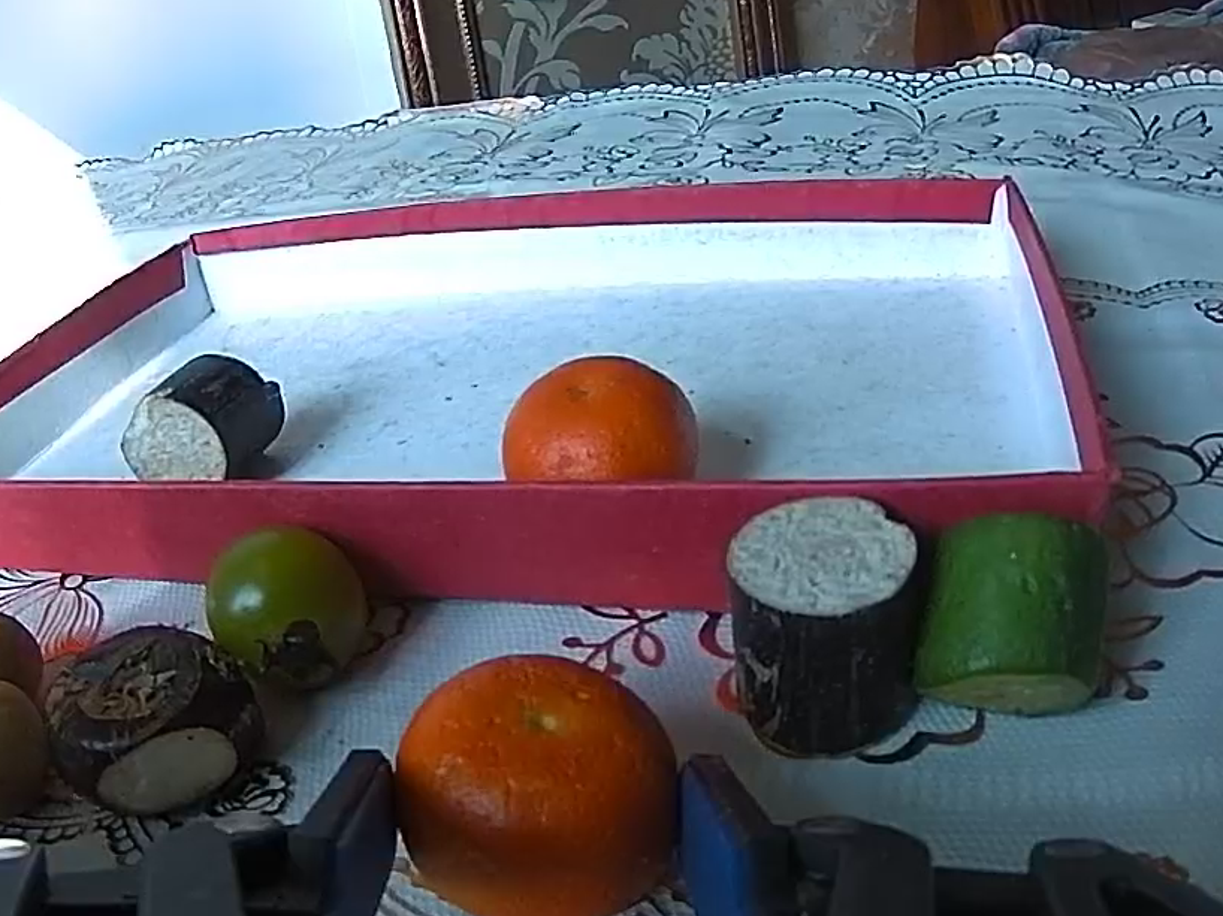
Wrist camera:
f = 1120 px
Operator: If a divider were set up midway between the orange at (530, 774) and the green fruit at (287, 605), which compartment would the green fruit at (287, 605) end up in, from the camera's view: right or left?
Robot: left
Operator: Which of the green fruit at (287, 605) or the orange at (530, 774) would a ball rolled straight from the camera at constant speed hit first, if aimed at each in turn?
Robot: the orange
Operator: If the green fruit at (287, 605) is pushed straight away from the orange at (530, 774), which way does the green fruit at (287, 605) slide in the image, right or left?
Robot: left
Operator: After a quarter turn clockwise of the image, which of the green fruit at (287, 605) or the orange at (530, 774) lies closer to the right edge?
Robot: the green fruit
